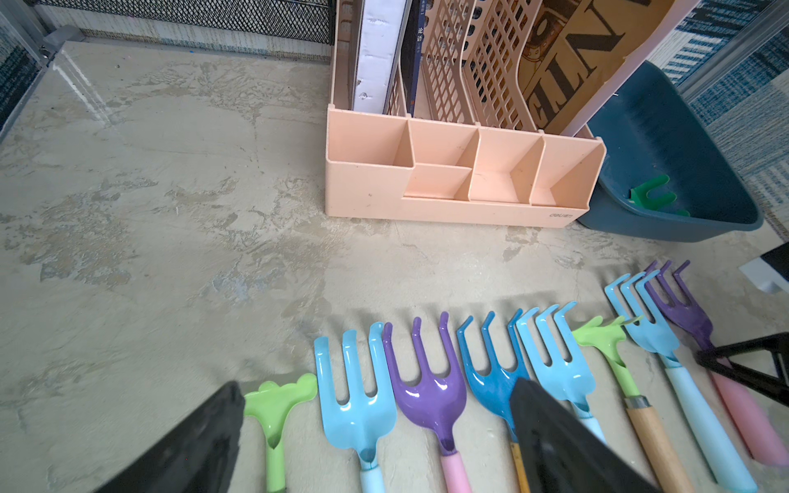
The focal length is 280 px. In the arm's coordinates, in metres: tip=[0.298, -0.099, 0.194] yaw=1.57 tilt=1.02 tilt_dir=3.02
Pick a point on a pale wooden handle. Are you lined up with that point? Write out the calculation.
Pale wooden handle: at (661, 454)
Spot straight below the gripper: (345, 407)
Error right in the image: about 0.296 m
Error up in the image: about -0.037 m
Image right, in the arm's axes = (cos(yaw), sin(yaw)) = (cos(1.57), sin(1.57)) = (0.001, 1.000)
Image up, in the arm's axes = (-sin(yaw), cos(yaw)) = (-1.000, 0.001)
Move = error right * image right + error up * image up = 0.296 * (0.001, 1.000) + (-0.037) * (-1.000, 0.001) = (0.037, 0.296) m
Target = tip + move = (0.298, -0.099) + (0.037, 0.296) = (0.335, 0.197) m
Distance to move = sqrt(0.037^2 + 0.296^2) = 0.298 m
Lined up (within 0.02 m)? 0.298 >= 0.02, so no
